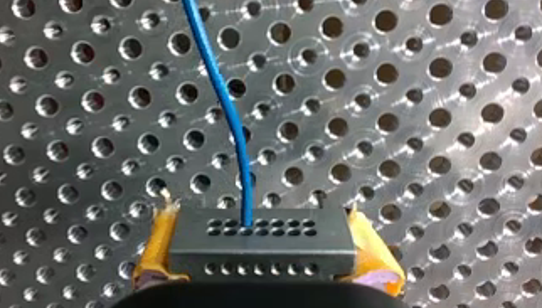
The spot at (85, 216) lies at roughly twenty-three centimetres from the camera.
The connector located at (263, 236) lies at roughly twelve centimetres from the camera.
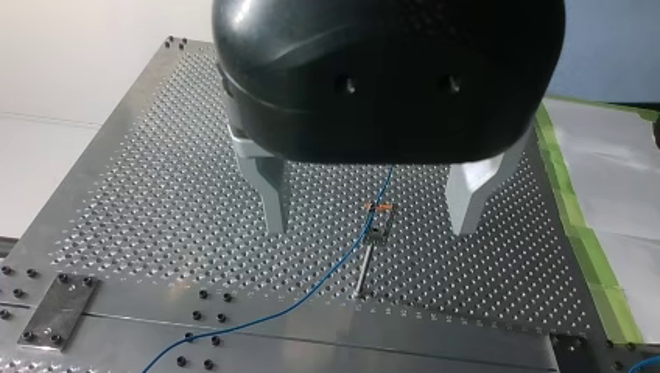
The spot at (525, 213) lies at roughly seventy-nine centimetres from the camera.
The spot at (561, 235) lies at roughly seventy-six centimetres from the camera.
